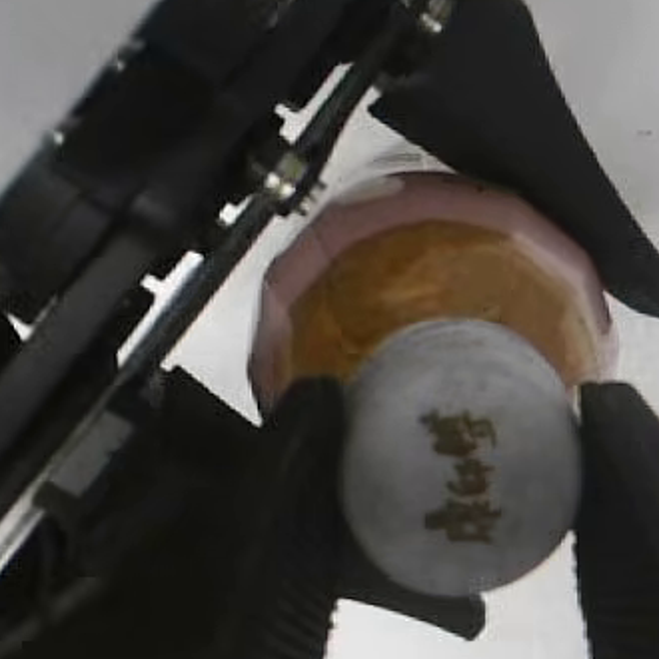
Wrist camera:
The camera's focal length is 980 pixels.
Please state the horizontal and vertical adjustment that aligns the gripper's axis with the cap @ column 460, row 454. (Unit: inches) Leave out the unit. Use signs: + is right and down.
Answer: 0.0, -0.4
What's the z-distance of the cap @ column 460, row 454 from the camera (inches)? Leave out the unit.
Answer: 4.2
